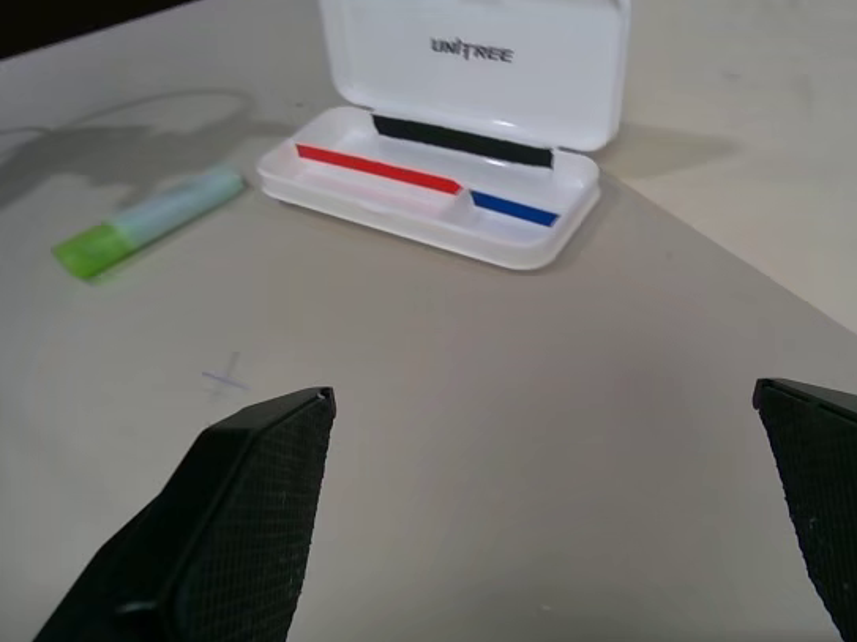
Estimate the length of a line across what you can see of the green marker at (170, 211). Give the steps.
Actual size ≈ 11.6 cm
Edges: (65, 266), (241, 175)
Size in pixels = √((241 - 65)² + (266 - 175)²) = 198 px
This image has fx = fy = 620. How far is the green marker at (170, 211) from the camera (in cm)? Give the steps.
Distance from the camera = focal length × actual size / size in pixels = 620 × 11.6 / 198 = 36.3 cm
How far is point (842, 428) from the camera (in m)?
0.08
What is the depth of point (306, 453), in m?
0.09
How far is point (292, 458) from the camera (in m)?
0.09
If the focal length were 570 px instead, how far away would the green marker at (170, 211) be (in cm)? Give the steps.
Distance from the camera = focal length × actual size / size in pixels = 570 × 11.6 / 198 = 33.4 cm
